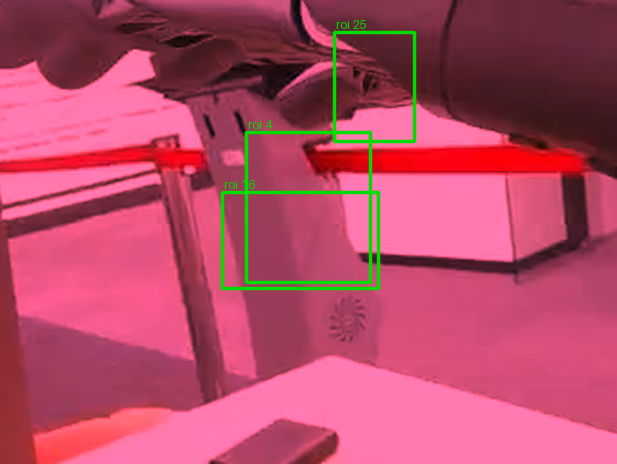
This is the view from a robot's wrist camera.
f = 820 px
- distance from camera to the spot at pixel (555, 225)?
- 3.47 meters
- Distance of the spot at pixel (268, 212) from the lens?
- 1.48 meters
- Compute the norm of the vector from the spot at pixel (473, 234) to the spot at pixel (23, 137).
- 4.04 meters
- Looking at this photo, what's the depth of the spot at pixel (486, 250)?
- 3.39 meters
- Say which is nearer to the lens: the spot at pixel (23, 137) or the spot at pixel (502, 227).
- The spot at pixel (502, 227)
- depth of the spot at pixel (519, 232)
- 3.34 meters
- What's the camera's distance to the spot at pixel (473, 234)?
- 3.41 meters
